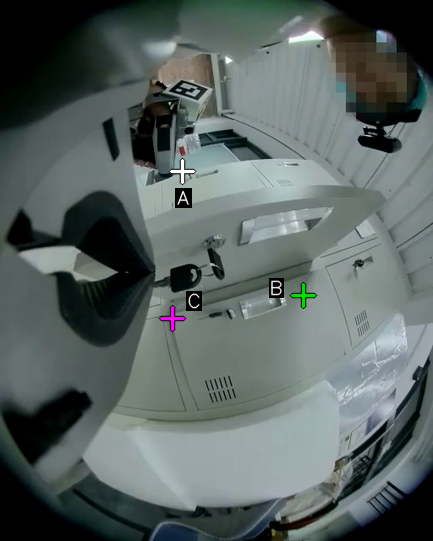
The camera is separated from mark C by 0.295 m.
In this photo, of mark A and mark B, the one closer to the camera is mark B.
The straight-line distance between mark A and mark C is 0.587 m.
